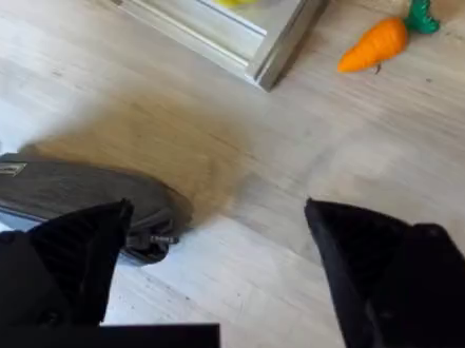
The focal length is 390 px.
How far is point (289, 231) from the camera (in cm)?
35.3
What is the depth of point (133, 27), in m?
0.396
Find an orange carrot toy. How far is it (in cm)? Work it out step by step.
Pixel: (383, 42)
Opposite edges: (377, 24), (396, 55)
Apparent size = √((396 - 377)² + (55 - 24)²) = 36 px
Actual size ≈ 2.8 cm
Depth = focal length · actual size / apparent size = 390 · 2.8 / 36 = 30.3 cm
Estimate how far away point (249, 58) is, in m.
0.315
